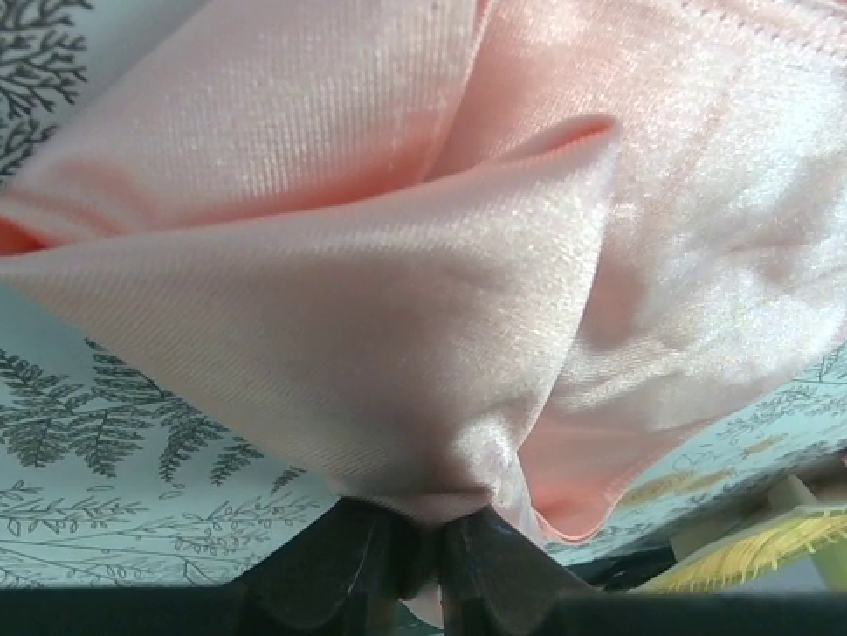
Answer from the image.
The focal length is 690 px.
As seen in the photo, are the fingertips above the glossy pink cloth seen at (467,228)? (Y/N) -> N
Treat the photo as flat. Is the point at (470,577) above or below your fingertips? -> below
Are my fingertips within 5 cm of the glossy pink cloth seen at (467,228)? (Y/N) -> N
